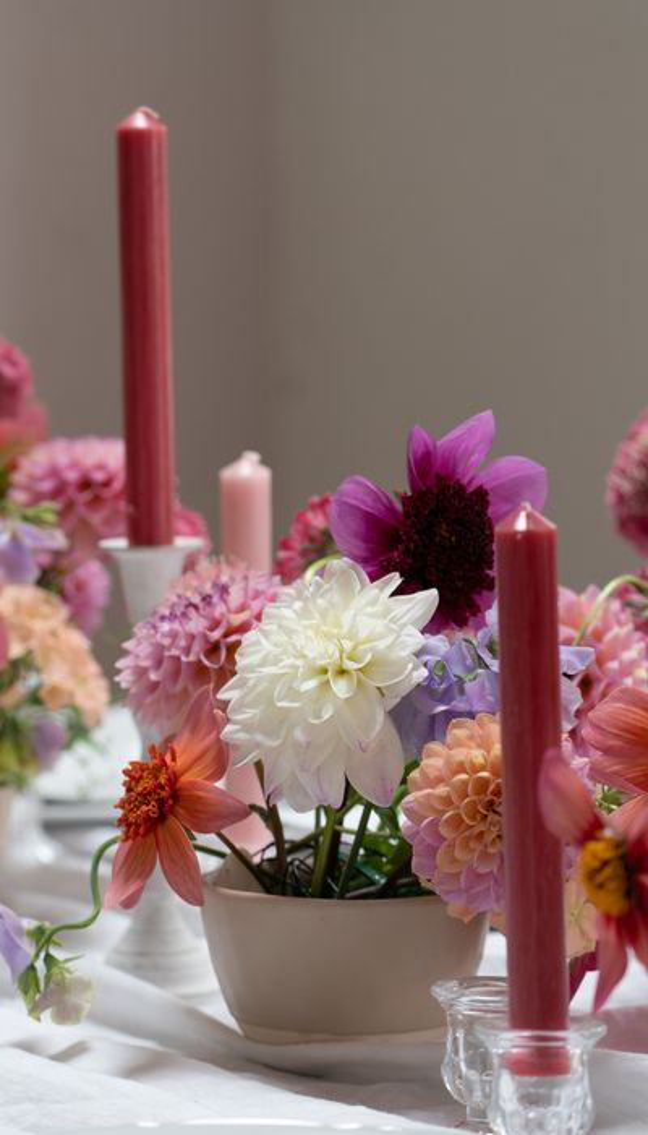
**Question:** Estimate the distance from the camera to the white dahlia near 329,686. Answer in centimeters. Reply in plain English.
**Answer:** Maybe 105.3cm.

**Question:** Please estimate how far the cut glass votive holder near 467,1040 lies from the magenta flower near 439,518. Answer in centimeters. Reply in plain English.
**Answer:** It comes to 22.7cm.

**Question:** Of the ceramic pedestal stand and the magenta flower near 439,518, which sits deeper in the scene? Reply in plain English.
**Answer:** The ceramic pedestal stand is farther.

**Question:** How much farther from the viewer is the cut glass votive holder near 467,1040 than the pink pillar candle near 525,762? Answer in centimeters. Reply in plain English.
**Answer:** Roughly 14.3cm farther from the camera.

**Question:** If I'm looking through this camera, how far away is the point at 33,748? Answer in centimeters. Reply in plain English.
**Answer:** Around 160.7cm.

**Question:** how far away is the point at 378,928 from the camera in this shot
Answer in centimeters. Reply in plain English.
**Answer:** The camera is 111.3cm from the point at 378,928.

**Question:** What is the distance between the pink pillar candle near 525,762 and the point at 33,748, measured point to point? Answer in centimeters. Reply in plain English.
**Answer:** Best guess: 79.3cm.

